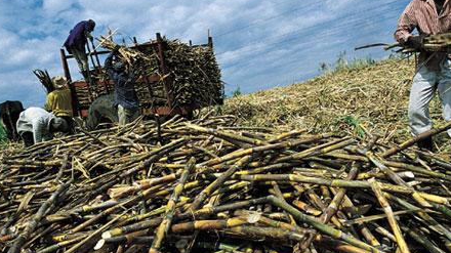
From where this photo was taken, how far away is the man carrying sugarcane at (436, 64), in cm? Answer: 353.0 cm
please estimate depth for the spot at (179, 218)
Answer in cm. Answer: 175.6 cm
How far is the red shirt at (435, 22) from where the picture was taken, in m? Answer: 3.509 m
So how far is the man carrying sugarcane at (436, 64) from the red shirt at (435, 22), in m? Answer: 0.400 m
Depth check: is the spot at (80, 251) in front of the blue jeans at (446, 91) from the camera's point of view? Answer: yep
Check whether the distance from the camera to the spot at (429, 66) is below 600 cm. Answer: yep
